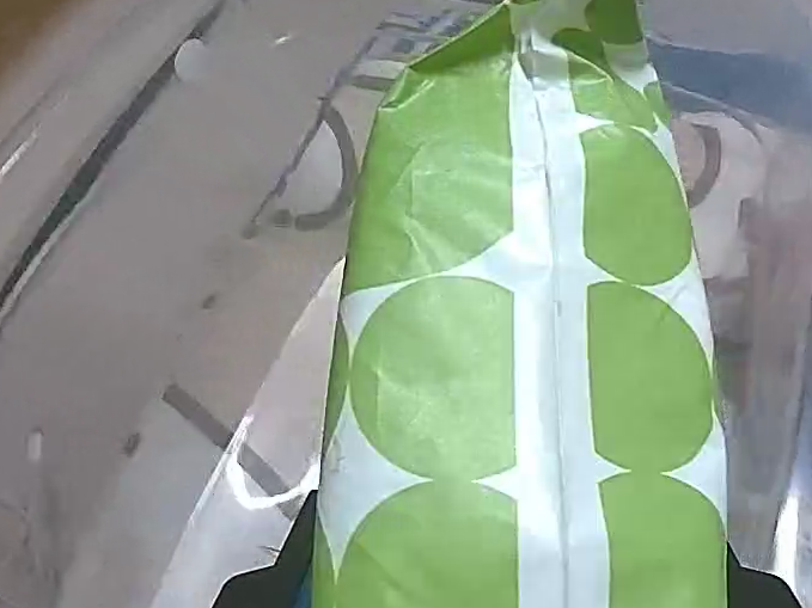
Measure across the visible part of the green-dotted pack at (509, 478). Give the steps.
Actual span ≈ 5.1 cm
Endpoints: (318, 493), (727, 463)
Span in the image = √((727 - 318)² + (493 - 463)²) = 410 px
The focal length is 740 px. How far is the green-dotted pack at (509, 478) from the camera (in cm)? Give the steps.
Depth = focal length × actual span / span in the image = 740 × 5.1 / 410 = 9.2 cm
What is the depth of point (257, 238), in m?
0.432
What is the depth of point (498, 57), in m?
0.113
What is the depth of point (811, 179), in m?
0.196
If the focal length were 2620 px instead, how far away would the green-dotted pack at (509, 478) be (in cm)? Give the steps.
Depth = focal length × actual span / span in the image = 2620 × 5.1 / 410 = 32.6 cm
